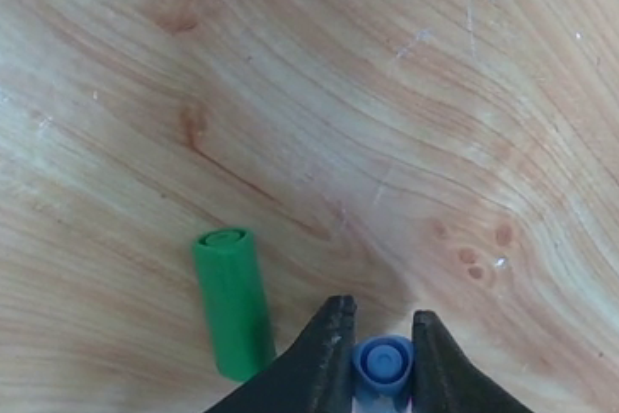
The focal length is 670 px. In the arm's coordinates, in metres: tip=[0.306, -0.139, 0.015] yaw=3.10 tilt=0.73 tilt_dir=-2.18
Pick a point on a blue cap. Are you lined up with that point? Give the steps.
Blue cap: at (378, 364)
Spot straight below the gripper: (371, 313)
Gap right in the picture ≈ -0.011 m
Gap up in the picture ≈ 0.003 m
Picture right, in the arm's axes = (cos(yaw), sin(yaw)) = (cos(3.10), sin(3.10)) = (-0.999, 0.042)
Picture up, in the arm's axes = (-sin(yaw), cos(yaw)) = (-0.042, -0.999)
Move = gap right × picture right + gap up × picture up = -0.011 × (-0.999, 0.042) + 0.003 × (-0.042, -0.999) = (0.011, -0.003) m
New position = tip + move = (0.306, -0.139) + (0.011, -0.003) = (0.317, -0.142) m
Length of the move = √(0.011² + (-0.003)²) = 0.011 m
Lined up (within 0.02 m)? 0.011 < 0.02, so yes
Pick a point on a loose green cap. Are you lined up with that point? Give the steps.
Loose green cap: at (232, 301)
Spot straight below the gripper: (371, 313)
Gap right in the picture ≈ -0.033 m
Gap up in the picture ≈ 0.011 m
Picture right, in the arm's axes = (cos(yaw), sin(yaw)) = (cos(3.10), sin(3.10)) = (-0.999, 0.042)
Picture up, in the arm's axes = (-sin(yaw), cos(yaw)) = (-0.042, -0.999)
Move = gap right × picture right + gap up × picture up = -0.033 × (-0.999, 0.042) + 0.011 × (-0.042, -0.999) = (0.033, -0.012) m
New position = tip + move = (0.306, -0.139) + (0.033, -0.012) = (0.339, -0.151) m
Length of the move = √(0.033² + (-0.012)²) = 0.035 m
Lined up (within 0.02 m)? 0.035 ≥ 0.02, so no
